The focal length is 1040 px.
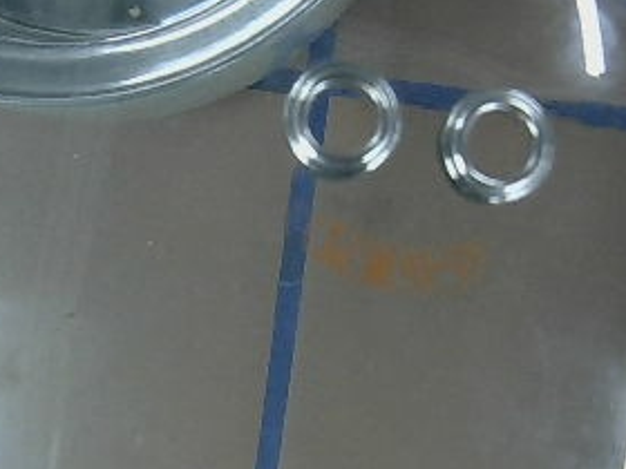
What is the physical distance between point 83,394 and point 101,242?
68 mm

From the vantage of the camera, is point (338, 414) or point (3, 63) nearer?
point (3, 63)

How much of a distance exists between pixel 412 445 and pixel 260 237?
0.376 feet

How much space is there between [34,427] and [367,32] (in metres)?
0.221

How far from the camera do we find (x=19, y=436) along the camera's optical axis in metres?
0.447

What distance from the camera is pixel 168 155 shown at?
1.439ft

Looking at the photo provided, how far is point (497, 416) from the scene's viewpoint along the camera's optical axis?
0.460 m

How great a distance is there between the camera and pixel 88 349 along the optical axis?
44.6 cm

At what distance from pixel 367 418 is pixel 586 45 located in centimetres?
17.9

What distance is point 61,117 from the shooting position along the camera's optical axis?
1.437ft

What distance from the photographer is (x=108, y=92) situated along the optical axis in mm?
309

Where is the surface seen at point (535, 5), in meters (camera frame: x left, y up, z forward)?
(-0.089, 0.091, 0.441)

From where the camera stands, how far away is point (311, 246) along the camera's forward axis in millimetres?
447

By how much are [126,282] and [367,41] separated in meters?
0.142

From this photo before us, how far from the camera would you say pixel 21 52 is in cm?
31.2

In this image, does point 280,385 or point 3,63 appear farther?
point 280,385

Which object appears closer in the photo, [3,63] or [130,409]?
[3,63]

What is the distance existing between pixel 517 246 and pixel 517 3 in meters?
0.099

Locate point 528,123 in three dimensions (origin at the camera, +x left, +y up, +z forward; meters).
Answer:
(-0.088, 0.045, 0.445)

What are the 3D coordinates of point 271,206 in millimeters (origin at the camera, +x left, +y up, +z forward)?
(18, 12, 444)

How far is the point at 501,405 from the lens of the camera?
0.460 meters
